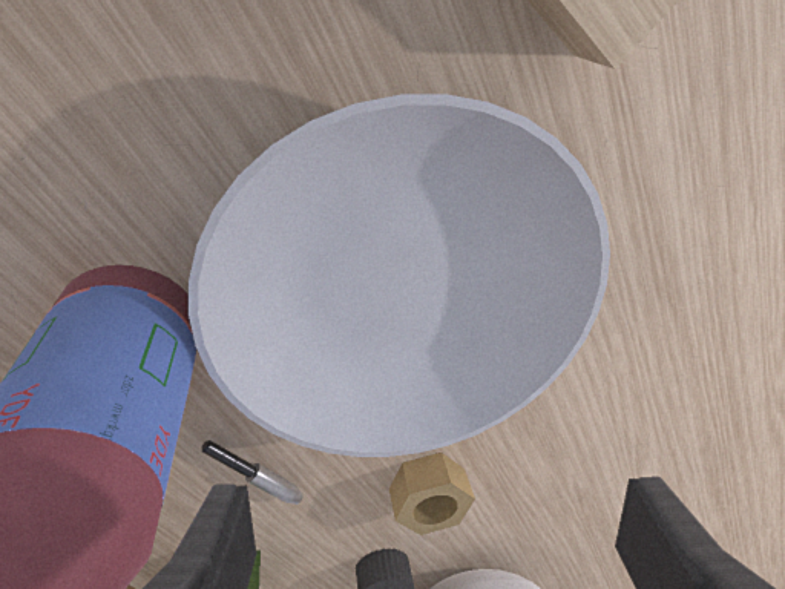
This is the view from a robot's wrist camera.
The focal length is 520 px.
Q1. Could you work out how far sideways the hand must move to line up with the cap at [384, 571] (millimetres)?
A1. Left 12mm.

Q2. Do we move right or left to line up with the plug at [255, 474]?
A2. Left.

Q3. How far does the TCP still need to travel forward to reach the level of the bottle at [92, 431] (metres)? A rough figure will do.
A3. 0.03m.

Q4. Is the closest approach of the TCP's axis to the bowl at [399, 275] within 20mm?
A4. Yes.

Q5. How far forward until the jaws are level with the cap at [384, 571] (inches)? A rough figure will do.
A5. 6in.

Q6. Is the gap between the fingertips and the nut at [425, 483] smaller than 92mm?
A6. No.

